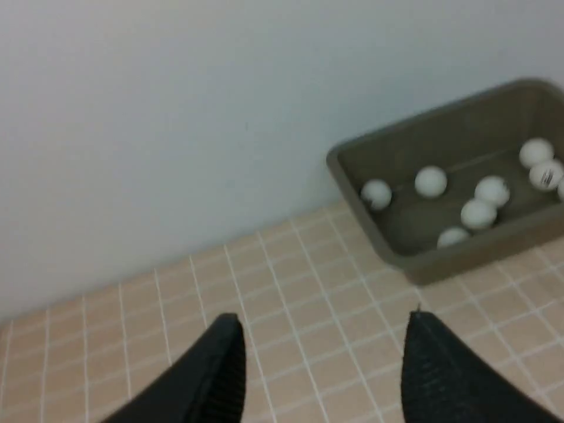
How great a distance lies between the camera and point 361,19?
0.570 metres

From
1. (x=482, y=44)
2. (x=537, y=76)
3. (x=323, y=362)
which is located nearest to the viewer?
(x=323, y=362)

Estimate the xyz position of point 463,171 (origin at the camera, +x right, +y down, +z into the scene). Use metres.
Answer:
(0.250, -0.055, 0.718)

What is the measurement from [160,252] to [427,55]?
1.367 feet

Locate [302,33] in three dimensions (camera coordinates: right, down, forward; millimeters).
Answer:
(22, -188, 564)

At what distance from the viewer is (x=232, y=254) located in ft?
2.406

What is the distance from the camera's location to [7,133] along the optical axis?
0.551 m

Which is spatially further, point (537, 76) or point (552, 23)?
point (537, 76)

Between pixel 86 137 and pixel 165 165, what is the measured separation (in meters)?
0.090

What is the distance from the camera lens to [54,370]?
66.7 centimetres

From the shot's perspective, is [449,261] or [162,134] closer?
[449,261]

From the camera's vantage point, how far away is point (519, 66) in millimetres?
662

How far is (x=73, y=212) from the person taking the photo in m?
0.632

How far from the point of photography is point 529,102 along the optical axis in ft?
2.213

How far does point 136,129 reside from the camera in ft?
1.919

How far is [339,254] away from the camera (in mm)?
685

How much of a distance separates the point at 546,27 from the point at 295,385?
51.6 cm

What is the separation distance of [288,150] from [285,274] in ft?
0.526

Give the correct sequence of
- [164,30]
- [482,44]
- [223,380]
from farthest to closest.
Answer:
1. [482,44]
2. [164,30]
3. [223,380]

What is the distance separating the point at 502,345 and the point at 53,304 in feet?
1.833

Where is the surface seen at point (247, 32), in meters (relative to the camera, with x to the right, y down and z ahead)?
(-0.035, -0.183, 0.547)

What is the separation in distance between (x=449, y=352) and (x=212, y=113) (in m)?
0.530

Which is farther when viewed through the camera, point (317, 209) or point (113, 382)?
point (317, 209)
